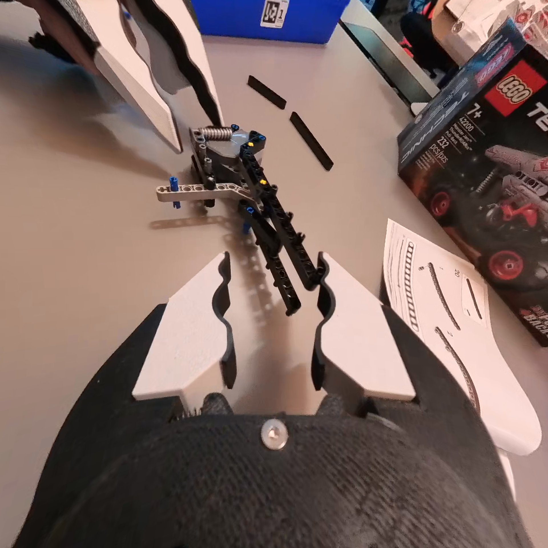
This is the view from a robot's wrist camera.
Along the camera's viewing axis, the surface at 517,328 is 10.2 in out.
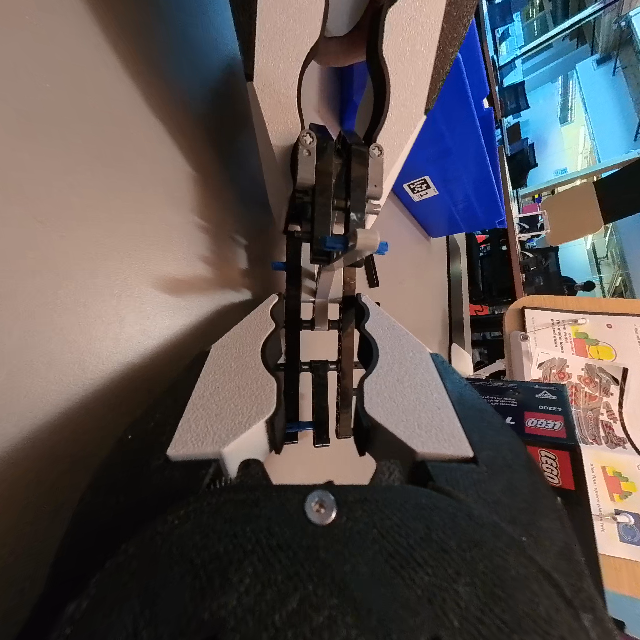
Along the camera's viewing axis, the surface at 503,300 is 67.2 in out.
